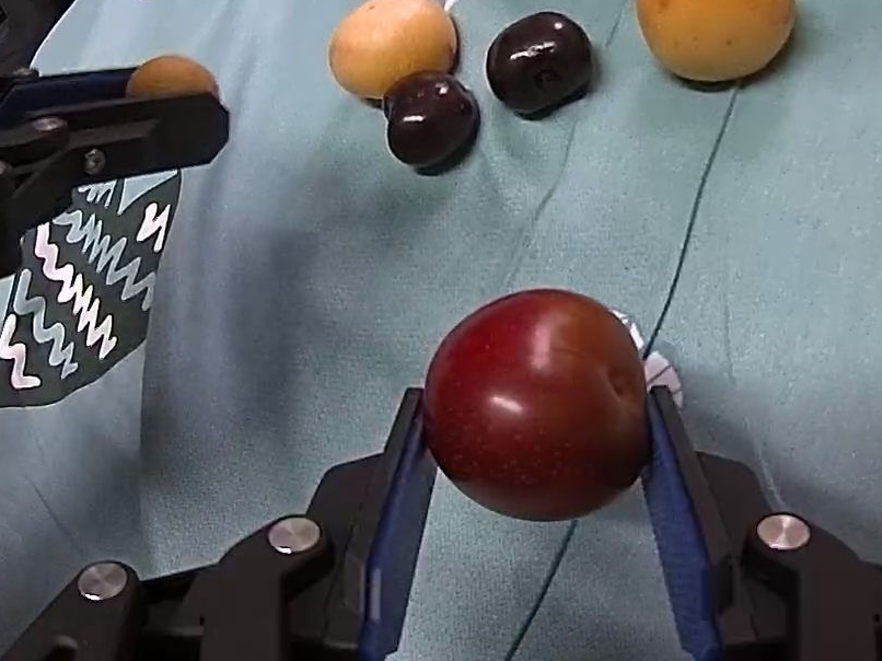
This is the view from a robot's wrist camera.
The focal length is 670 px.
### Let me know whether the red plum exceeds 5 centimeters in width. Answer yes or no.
No.

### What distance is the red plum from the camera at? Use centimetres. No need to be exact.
About 10 centimeters.

